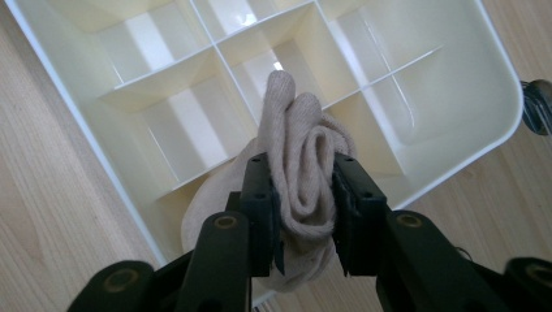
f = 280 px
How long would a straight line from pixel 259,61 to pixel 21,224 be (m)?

Approx. 0.184 m

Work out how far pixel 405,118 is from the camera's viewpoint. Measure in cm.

Approx. 21.8 cm

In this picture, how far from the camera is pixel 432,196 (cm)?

Approx. 22.6 cm

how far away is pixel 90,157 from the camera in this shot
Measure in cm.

Approx. 18.2 cm

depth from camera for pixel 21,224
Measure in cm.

Approx. 17.3 cm

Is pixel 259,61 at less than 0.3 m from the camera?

Yes

